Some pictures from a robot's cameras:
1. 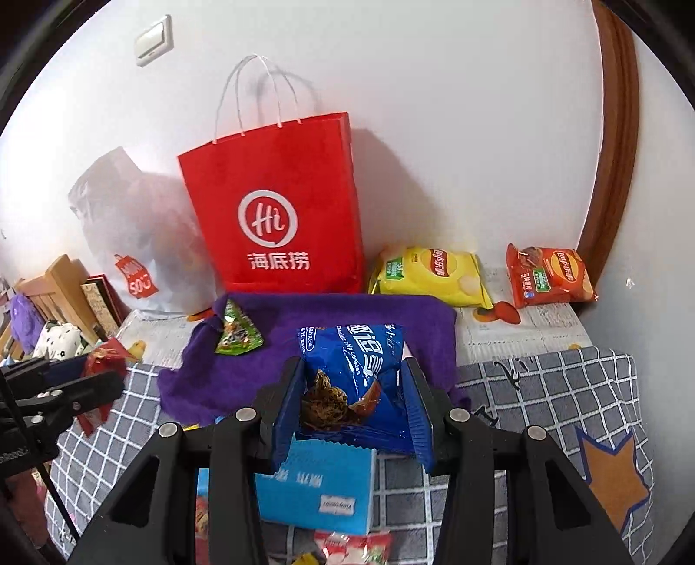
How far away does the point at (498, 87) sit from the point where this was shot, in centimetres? 26.0 centimeters
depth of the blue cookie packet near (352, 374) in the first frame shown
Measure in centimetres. 10.9 centimeters
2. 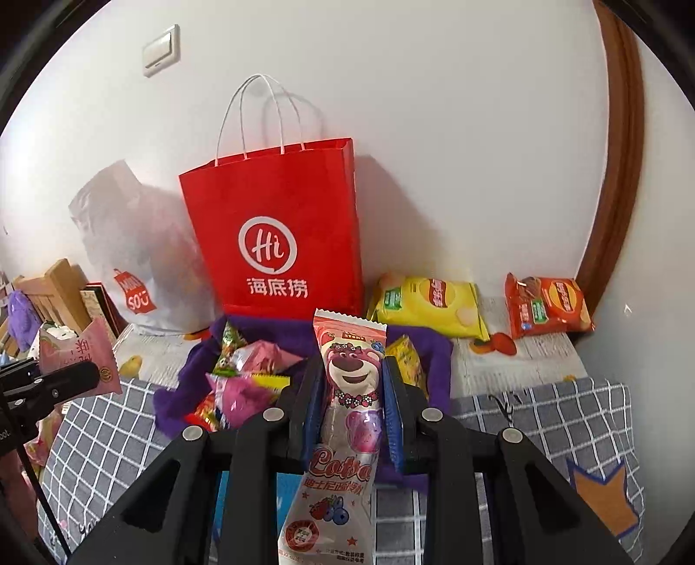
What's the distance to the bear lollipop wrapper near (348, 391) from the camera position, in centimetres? 10.2 centimeters
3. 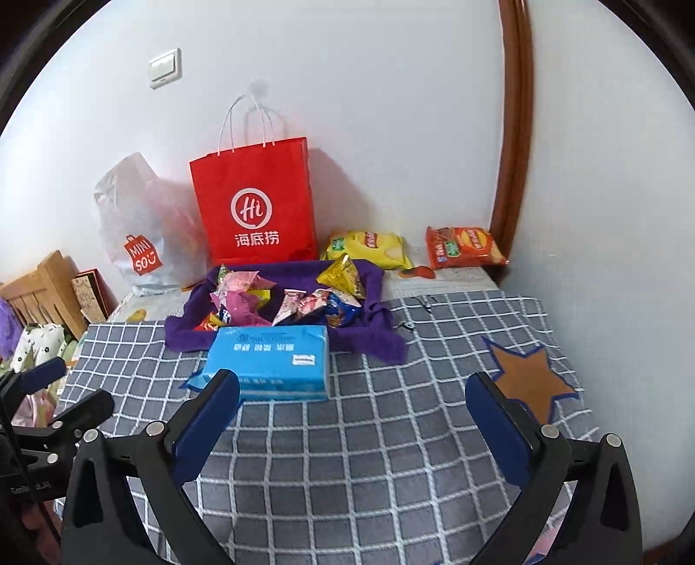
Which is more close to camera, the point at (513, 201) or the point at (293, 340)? the point at (293, 340)
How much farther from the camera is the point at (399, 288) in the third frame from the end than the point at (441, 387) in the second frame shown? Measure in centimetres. 9.7 centimeters
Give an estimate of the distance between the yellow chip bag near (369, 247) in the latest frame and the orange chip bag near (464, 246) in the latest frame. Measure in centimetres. 22.3 centimeters
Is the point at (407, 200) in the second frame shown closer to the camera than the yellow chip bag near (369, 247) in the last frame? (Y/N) Y
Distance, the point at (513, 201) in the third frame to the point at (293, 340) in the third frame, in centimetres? 59.4 centimeters
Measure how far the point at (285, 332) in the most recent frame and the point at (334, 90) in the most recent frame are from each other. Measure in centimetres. 47.6 centimeters
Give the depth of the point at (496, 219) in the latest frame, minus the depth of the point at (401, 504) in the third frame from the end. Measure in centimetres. 41.1 centimeters
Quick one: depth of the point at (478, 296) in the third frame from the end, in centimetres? 37.2 centimeters
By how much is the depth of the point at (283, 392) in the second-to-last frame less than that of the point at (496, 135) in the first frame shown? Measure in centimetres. 22.3 centimeters
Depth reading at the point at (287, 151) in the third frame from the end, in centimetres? 26.2 centimeters
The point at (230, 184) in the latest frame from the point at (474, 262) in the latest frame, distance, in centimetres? 54.4 centimeters
